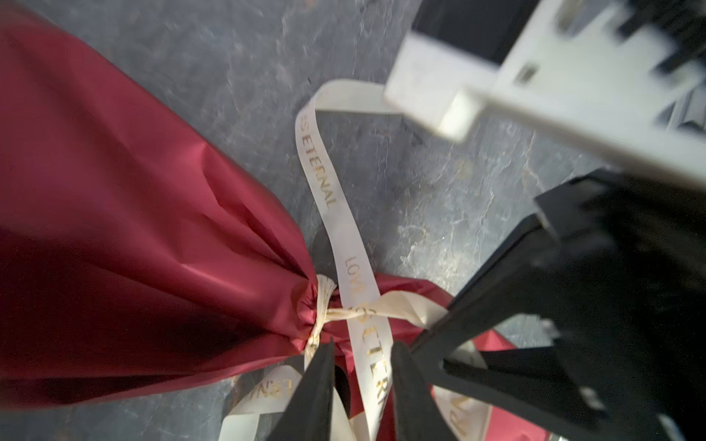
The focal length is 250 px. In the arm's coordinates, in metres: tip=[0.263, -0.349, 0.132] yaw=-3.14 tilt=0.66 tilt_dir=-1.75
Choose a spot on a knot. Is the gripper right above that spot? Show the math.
Knot: at (323, 305)
Where the gripper would land: (341, 323)
Offset right in the picture ~ -0.012 m
Offset up in the picture ~ 0.008 m
Picture right, in the arm's axes = (cos(yaw), sin(yaw)) = (cos(-3.14), sin(-3.14)) = (-1.000, -0.002)
Picture up, in the arm's axes = (-sin(yaw), cos(yaw)) = (0.002, -1.000)
Move = offset right * picture right + offset up * picture up = -0.012 * (-1.000, -0.002) + 0.008 * (0.002, -1.000) = (0.012, -0.008) m
Target = tip + move = (0.263, -0.349) + (0.012, -0.008) = (0.275, -0.357) m
Length of the move = sqrt(0.012**2 + (-0.008)**2) = 0.014 m
Lined up (within 0.02 m)? 0.014 < 0.02, so yes
